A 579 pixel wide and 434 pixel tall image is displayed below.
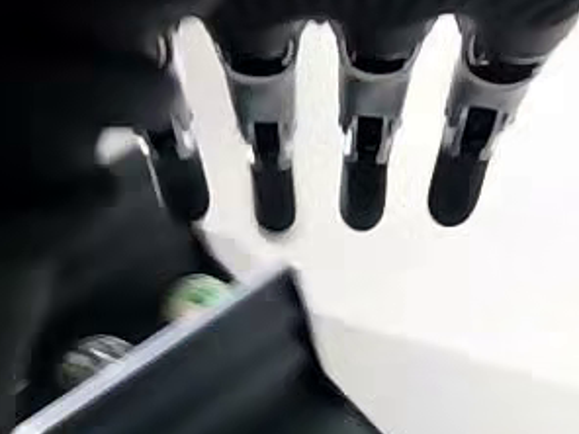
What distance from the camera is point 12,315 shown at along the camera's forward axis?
6.3 centimetres

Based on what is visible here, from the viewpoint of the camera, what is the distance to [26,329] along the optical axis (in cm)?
6.6

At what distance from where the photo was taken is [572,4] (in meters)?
0.10

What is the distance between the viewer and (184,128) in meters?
0.16

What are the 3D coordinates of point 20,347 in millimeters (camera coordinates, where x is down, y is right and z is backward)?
(14, -29, -67)

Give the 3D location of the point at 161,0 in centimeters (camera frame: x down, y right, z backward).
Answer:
(-1.9, -1.1, -6.0)

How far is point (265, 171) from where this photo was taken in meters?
0.19

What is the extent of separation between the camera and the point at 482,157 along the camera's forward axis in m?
0.17

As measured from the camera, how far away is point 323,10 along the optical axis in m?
0.09

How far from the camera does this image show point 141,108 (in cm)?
6.5

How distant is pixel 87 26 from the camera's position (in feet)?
0.18

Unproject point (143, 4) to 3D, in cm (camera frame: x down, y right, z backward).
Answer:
(-1.8, -1.3, -5.9)
